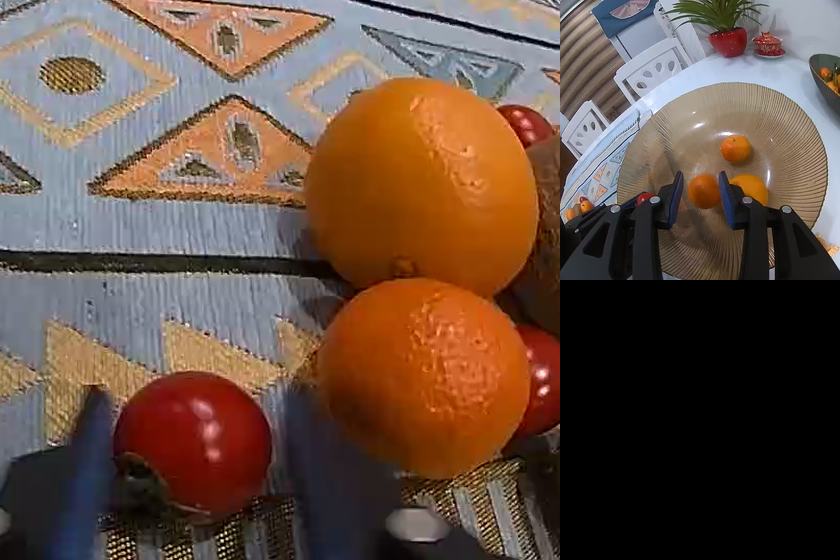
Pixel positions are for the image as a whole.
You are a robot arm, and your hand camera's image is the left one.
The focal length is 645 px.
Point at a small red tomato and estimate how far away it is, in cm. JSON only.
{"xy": [191, 456], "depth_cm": 10.4}
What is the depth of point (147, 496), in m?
0.11
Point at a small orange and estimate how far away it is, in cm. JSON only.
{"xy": [420, 377], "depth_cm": 10.9}
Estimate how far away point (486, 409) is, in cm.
11.0
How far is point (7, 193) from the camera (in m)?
0.15
